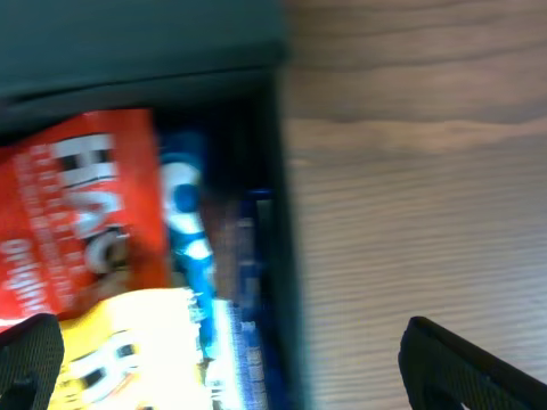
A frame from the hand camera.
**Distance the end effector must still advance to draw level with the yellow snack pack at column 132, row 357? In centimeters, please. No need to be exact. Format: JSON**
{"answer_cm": 2}

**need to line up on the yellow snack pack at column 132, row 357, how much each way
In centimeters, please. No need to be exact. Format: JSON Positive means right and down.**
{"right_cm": -3, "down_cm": 3}

